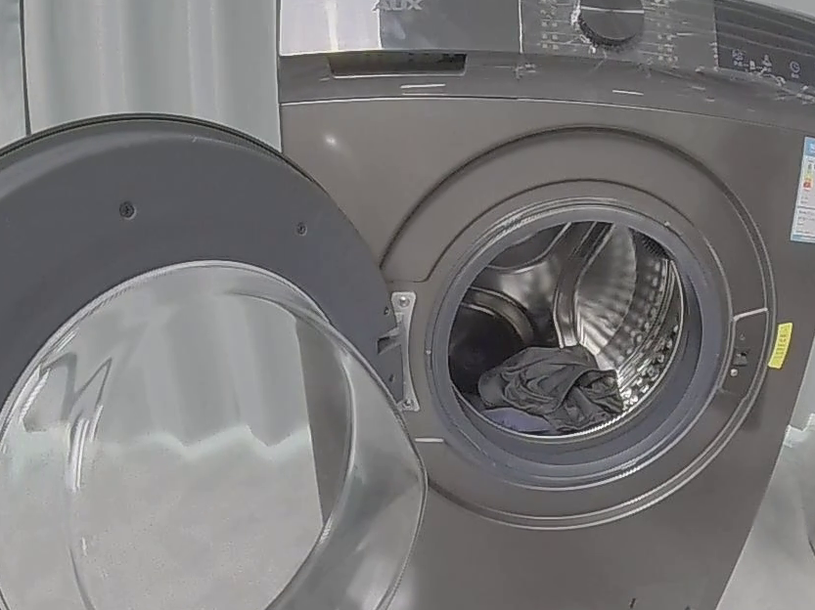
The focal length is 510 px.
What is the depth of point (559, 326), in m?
0.820
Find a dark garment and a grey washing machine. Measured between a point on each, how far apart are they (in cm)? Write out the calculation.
Dark garment: pixel (560, 387), depth ≈ 68.9 cm
Grey washing machine: pixel (599, 163), depth ≈ 45.8 cm
Gap in the image plane ≈ 22.7 cm
Depth gap = 68.9 - 45.8 = 23.1 cm
Straight-line distance = √(gap in the image plane² + depth gap²) = √(22.7² + 23.1²) = 32.4 cm
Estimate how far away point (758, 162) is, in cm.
44.2
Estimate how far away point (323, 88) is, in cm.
42.1
